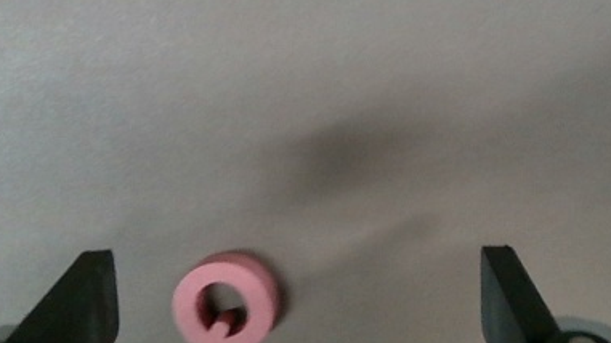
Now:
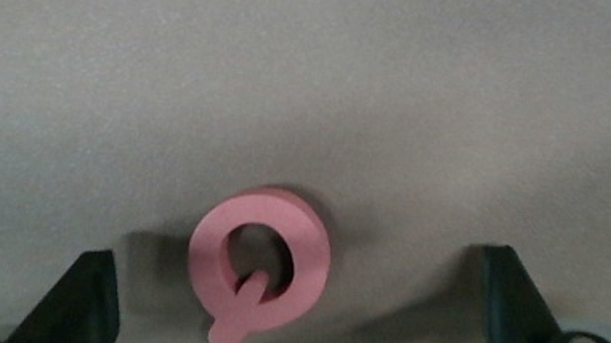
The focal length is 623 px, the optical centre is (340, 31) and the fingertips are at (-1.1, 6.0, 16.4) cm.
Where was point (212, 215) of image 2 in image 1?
[189, 277]
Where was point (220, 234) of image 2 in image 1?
[195, 290]
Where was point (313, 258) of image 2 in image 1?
[263, 307]
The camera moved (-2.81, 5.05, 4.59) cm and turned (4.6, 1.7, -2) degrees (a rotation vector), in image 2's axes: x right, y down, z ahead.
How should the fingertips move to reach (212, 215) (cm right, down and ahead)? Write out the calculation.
Match in image 1: (189, 277)
Lens distortion: small
Without the rotation = (189, 277) rotated by (-4.6, -1.7, 2) degrees = (154, 333)
Disparity in y = 333 - 215 = 118 px
Pixels from centre = 333 - 31 = 302 px
Depth = (focal length * move down - pixels from centre * move ahead) / disparity = (623 * 5.05 - 302 * 4.59) / 118 = (3146.15 - 1386.18) / 118 = 1759.97 / 118 = 14.9 cm
Right of the camera = (x - centre x) * depth / focal length = (212 - 340) * 14.9 / 623 = -3.1 cm
Down from the camera = (y - centre y) * depth / focal length = (215 - 31) * 14.9 / 623 = 4.4 cm
From the fingertips = (right, down, depth) - fingertips = (-3.1, 4.4, 14.9) - (-1.1, 6.0, 16.4) = (-2.0, -1.6, -1.5) cm
If I closed now, would that point be between the fingertips? maybe
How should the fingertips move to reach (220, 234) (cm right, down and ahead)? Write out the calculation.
Match in image 1: (195, 290)
Lens distortion: small
Without the rotation = (195, 290) rotated by (-4.6, -1.7, 2) degrees = (159, 347)
Disparity in y = 347 - 234 = 113 px
Pixels from centre = 347 - 31 = 316 px
Depth = (focal length * move down - pixels from centre * move ahead) / disparity = (623 * 5.05 - 316 * 4.59) / 113 = (3146.15 - 1450.44) / 113 = 1695.71 / 113 = 15.0 cm
Right of the camera = (x - centre x) * depth / focal length = (220 - 340) * 15.0 / 623 = -2.9 cm
Down from the camera = (y - centre y) * depth / focal length = (234 - 31) * 15.0 / 623 = 4.9 cm
From the fingertips = (right, down, depth) - fingertips = (-2.9, 4.9, 15.0) - (-1.1, 6.0, 16.4) = (-1.8, -1.1, -1.4) cm
If I closed now, would that point be between the fingertips? maybe
